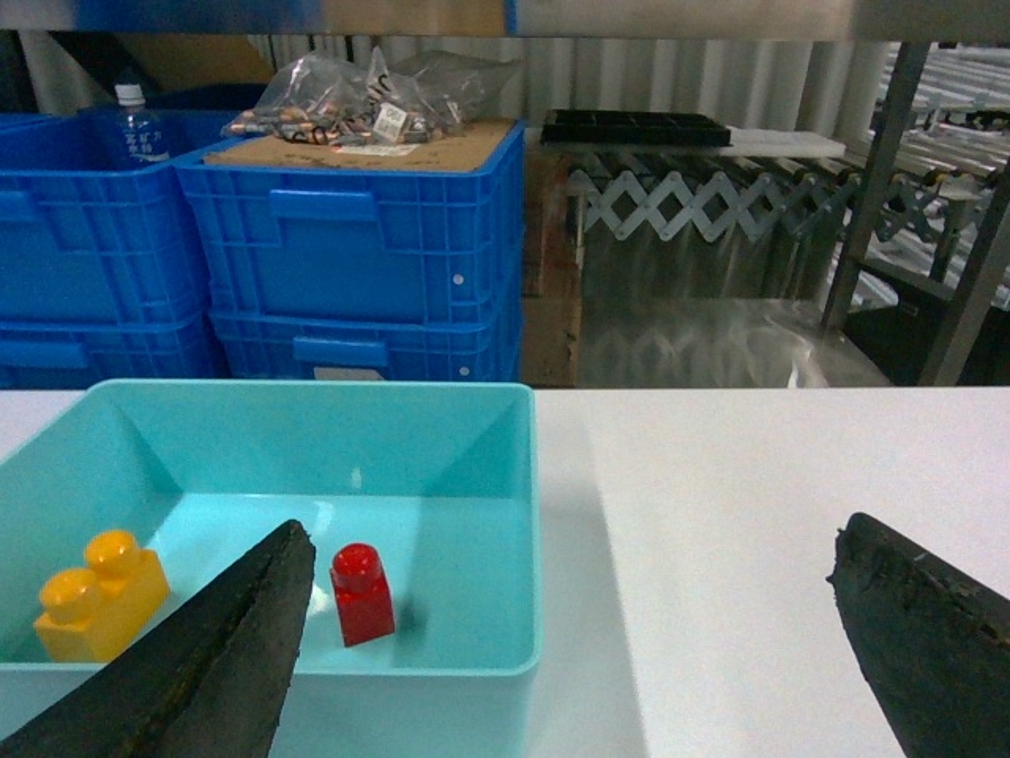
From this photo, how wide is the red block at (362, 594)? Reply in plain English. The red block at (362, 594): about 3.1 centimetres.
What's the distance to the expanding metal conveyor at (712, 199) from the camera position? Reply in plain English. Roughly 150.8 centimetres.
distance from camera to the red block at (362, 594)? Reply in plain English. I'd say 36.1 centimetres.
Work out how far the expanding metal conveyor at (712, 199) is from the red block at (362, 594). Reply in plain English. I'd say 140.4 centimetres.
